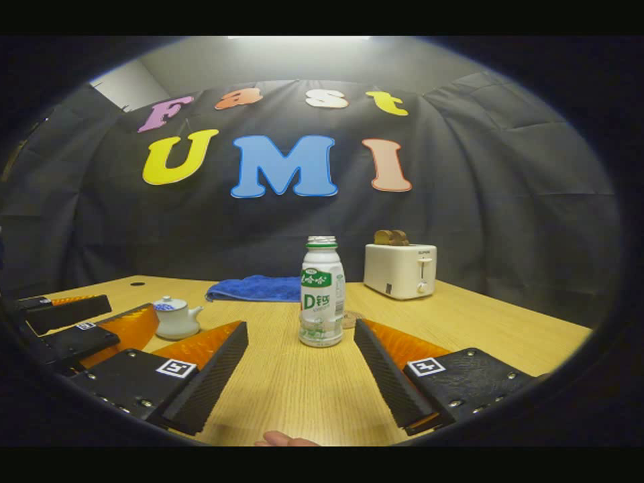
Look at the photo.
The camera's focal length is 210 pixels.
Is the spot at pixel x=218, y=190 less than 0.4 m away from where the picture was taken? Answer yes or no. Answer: No
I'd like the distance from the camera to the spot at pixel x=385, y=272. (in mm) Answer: 509 mm
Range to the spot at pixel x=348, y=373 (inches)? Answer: 7.4 in
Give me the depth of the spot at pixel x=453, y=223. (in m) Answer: 0.734 m
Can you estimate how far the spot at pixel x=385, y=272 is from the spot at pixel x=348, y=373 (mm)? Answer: 357 mm
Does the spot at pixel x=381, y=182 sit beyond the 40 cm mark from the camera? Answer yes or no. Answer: Yes
